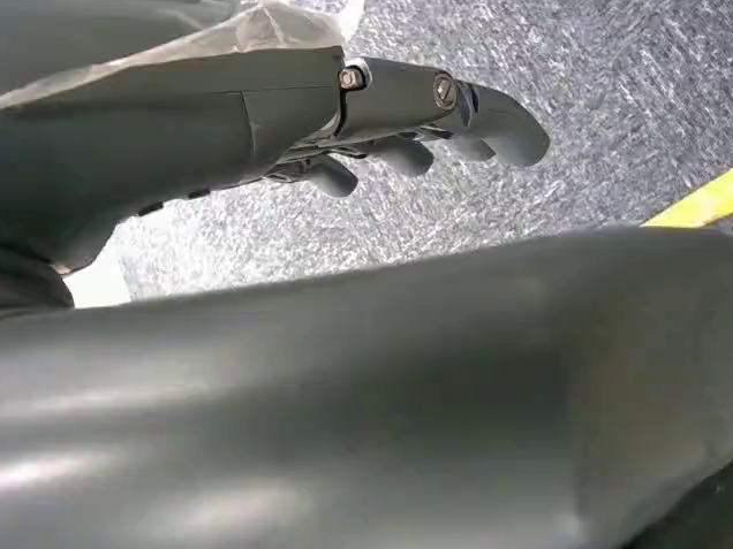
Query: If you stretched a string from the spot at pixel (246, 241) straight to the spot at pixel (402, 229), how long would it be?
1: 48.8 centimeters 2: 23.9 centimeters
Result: 1
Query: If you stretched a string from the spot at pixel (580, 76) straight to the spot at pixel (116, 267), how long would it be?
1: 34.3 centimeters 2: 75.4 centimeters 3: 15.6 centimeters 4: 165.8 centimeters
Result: 4
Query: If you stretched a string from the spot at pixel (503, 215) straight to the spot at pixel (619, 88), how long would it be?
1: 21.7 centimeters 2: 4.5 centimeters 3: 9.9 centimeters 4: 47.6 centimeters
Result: 1
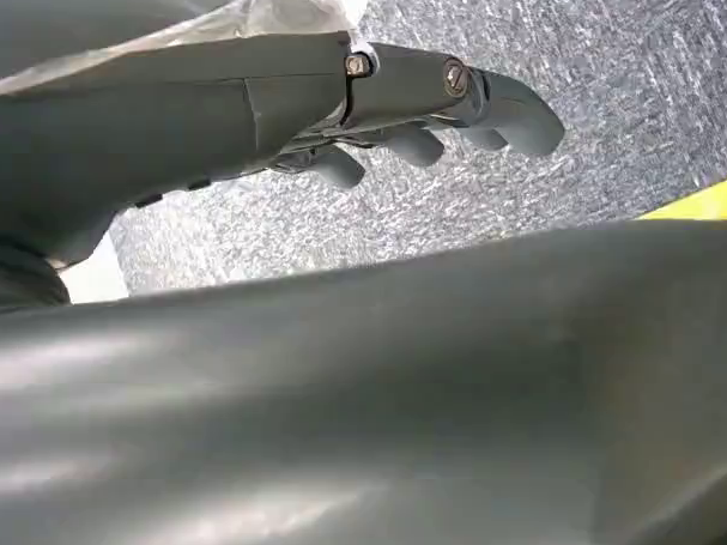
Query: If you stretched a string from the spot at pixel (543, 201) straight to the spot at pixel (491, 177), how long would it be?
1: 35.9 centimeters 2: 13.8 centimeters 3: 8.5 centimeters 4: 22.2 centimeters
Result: 3
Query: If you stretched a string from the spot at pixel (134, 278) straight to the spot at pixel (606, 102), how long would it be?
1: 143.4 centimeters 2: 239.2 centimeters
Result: 1
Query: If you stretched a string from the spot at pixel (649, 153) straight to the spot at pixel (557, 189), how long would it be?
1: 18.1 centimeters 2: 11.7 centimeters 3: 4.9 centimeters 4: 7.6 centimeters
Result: 2
